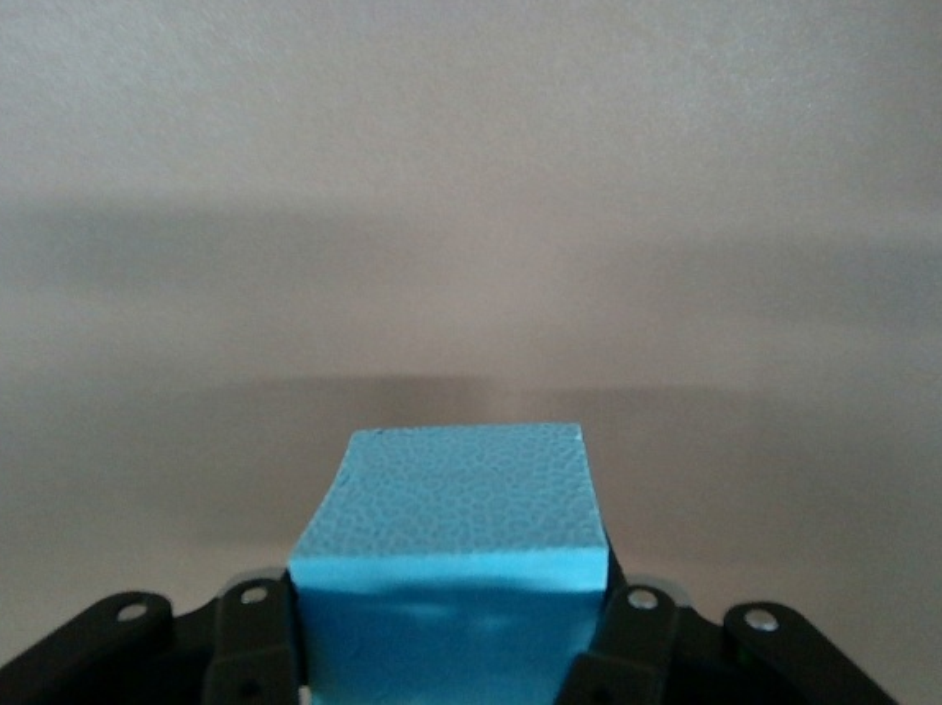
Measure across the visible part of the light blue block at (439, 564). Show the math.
Real size: about 5.7 cm
Opposite edges: (289, 564), (606, 564)
Apparent size = 606 - 289 = 317 px
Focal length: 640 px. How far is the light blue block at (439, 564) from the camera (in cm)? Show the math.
Distance = focal length * real size / apparent size = 640 * 5.7 / 317 = 11.5 cm
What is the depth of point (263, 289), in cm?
22.9
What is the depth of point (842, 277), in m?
0.228
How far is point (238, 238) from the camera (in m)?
0.224
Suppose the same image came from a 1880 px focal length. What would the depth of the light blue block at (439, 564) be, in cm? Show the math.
Distance = focal length * real size / apparent size = 1880 * 5.7 / 317 = 33.8 cm
